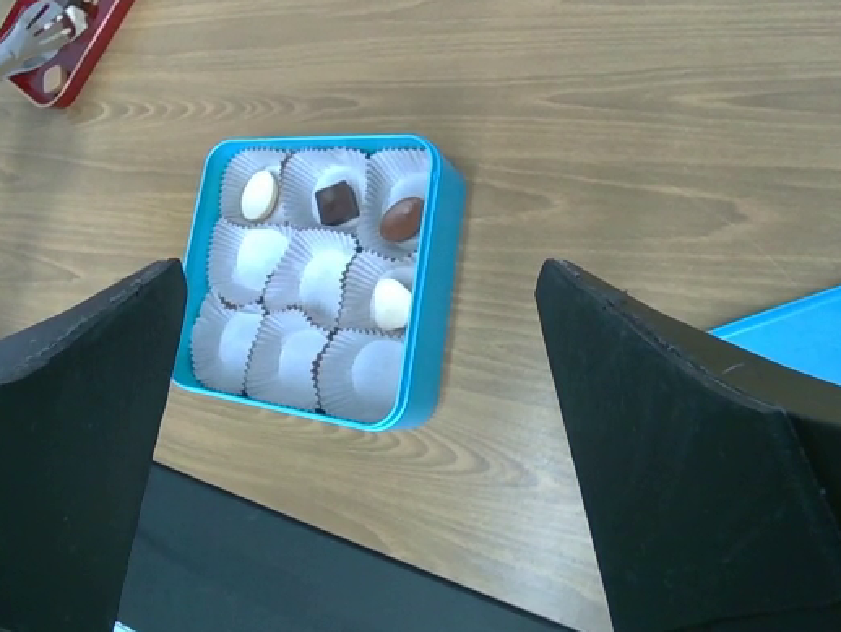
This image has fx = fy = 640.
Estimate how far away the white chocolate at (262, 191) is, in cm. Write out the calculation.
True size ≈ 4.2 cm
Edge pixels: (248, 220), (272, 172)
Size in the image = √((272 − 248)² + (220 − 172)²) = 54 px
Distance from the camera = focal length × true size / size in the image = 640 × 4.2 / 54 = 49.8 cm
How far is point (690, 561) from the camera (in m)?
0.09
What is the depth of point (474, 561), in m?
0.38
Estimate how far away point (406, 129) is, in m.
0.47
